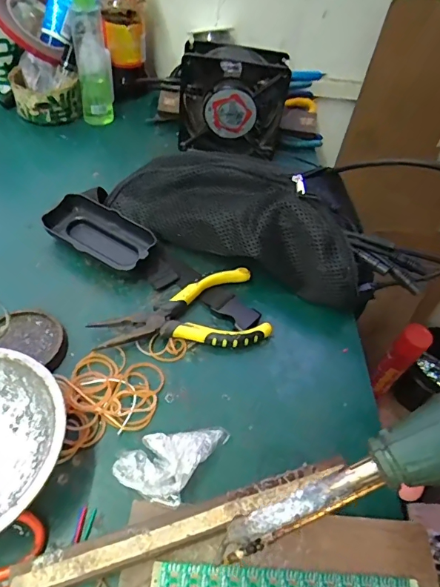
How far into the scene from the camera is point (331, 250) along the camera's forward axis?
369 mm

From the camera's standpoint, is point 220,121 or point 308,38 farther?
point 308,38

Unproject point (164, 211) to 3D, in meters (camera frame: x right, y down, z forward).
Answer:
(-0.054, -0.081, 0.409)

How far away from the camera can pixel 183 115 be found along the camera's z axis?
51.1 centimetres

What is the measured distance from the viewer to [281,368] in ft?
1.177

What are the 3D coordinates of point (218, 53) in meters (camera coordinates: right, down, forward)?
(-0.002, -0.260, 0.449)

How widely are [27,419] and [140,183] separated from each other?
238mm

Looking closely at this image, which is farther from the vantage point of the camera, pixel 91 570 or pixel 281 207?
pixel 281 207

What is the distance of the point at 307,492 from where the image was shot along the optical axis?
213mm

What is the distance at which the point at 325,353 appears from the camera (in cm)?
37.4

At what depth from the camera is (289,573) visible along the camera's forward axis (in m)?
0.255

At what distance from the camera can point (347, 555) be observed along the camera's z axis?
0.267 meters

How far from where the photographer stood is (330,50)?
61.7 cm

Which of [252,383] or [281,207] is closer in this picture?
[252,383]

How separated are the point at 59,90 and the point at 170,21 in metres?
0.196

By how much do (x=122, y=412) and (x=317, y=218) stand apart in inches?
9.14

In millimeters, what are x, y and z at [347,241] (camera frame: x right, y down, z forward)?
(113, -46, 366)

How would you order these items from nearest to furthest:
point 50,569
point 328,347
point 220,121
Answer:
point 50,569 < point 328,347 < point 220,121

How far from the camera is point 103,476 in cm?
28.9

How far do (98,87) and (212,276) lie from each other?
32.5cm

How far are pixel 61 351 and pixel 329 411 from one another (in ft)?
0.735

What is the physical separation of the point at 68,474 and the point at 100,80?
18.27 inches

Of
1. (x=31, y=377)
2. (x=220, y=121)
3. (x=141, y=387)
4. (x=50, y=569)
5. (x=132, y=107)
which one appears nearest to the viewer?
(x=50, y=569)
